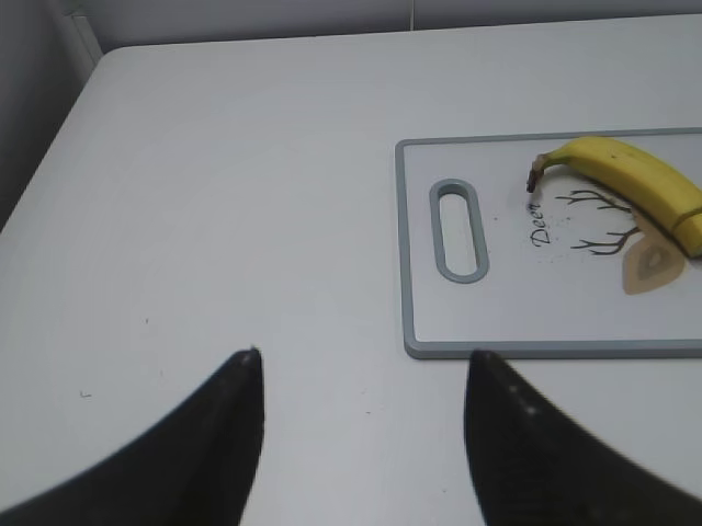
* **Euclidean the surface at (x=241, y=324)–the board near (x=408, y=275) (cm):** 13
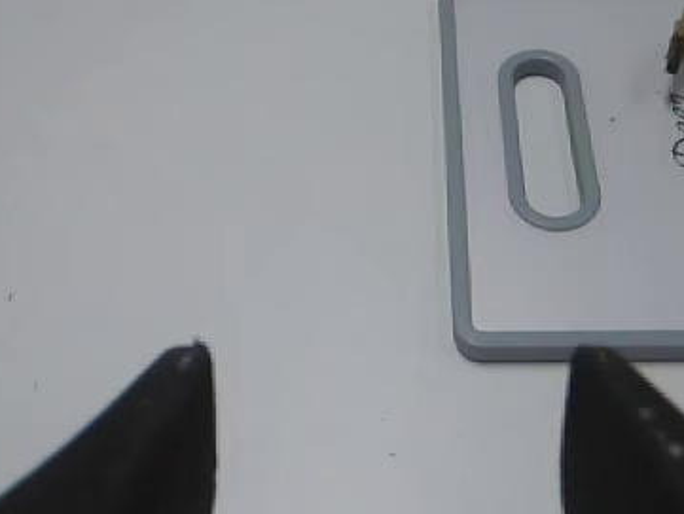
* **Euclidean the board near (x=669, y=291)–the surface at (x=556, y=444) (cm):** 8
